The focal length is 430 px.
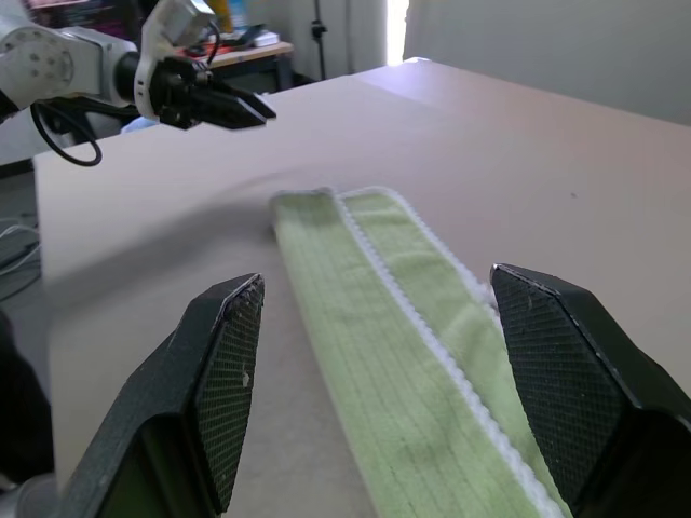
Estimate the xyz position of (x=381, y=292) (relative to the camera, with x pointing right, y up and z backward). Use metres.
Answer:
(0.033, -0.027, -0.335)

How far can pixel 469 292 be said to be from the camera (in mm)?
335

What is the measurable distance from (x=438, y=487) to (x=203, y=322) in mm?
195

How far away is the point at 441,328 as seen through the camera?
30.7 centimetres

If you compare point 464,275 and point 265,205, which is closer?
point 464,275

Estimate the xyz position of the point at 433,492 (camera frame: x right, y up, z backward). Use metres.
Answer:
(0.048, -0.119, -0.216)

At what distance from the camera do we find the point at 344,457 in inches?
9.47

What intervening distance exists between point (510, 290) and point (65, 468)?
0.942ft

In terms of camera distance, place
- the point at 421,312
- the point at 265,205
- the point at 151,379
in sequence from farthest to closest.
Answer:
1. the point at 265,205
2. the point at 421,312
3. the point at 151,379

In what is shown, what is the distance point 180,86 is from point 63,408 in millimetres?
277

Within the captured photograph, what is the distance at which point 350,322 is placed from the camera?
0.317m

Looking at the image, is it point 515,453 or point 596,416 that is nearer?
point 596,416

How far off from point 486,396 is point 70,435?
0.874 ft

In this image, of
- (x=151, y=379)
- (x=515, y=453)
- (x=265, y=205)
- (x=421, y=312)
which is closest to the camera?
(x=151, y=379)

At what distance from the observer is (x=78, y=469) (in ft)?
0.178

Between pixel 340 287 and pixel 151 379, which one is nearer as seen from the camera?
pixel 151 379

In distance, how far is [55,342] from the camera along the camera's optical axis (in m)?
0.340

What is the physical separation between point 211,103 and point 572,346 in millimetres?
388

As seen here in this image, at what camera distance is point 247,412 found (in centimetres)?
8.4

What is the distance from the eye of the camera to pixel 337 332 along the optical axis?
311 mm

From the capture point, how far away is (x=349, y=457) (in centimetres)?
24.0

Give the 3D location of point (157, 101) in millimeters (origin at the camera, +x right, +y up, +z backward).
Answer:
(-167, 143, -388)

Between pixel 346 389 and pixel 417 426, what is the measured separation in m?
0.052
